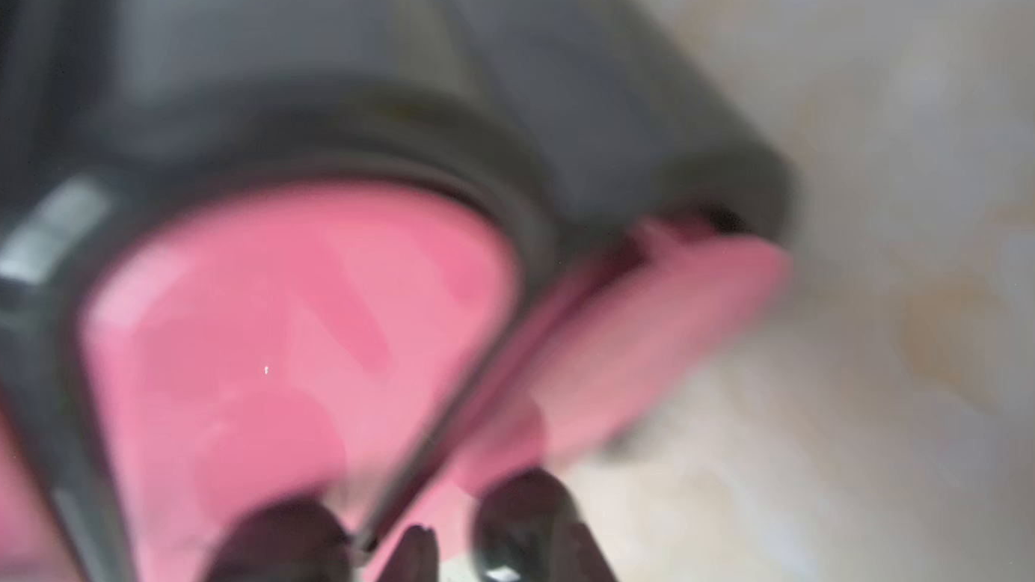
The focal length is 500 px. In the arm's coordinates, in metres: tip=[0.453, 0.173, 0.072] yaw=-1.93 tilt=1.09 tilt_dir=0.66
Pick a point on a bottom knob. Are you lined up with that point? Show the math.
Bottom knob: at (517, 538)
Going straight down, the gripper lands at: (689, 467)
Error right in the picture ≈ -0.011 m
Error up in the picture ≈ -0.010 m
Picture right, in the arm's axes = (cos(yaw), sin(yaw)) = (cos(-1.93), sin(-1.93)) = (-0.352, -0.936)
Picture up, in the arm's axes = (-sin(yaw), cos(yaw)) = (0.936, -0.352)
Move = error right × picture right + error up × picture up = -0.011 × (-0.352, -0.936) + (-0.010) × (0.936, -0.352) = (-0.005, 0.014) m
Target = tip + move = (0.453, 0.173) + (-0.005, 0.014) = (0.448, 0.187) m
Length of the move = √((-0.005)² + 0.014²) = 0.015 m
Lined up (within 0.02 m)? 0.015 < 0.02, so yes
